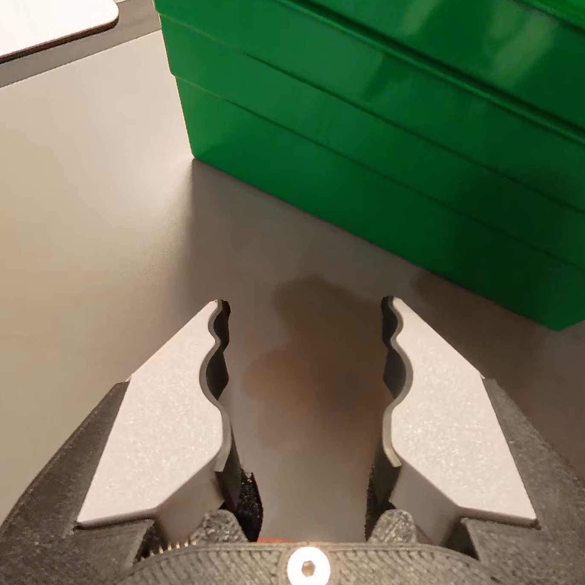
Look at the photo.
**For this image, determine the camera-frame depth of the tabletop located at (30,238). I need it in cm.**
19.1 centimetres

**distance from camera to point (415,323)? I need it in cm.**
11.2 centimetres

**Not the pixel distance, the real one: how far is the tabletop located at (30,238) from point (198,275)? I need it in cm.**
8.6 centimetres

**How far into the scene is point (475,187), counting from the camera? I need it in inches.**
6.5 inches

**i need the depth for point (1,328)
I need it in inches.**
6.3 inches

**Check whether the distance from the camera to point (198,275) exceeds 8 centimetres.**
Yes

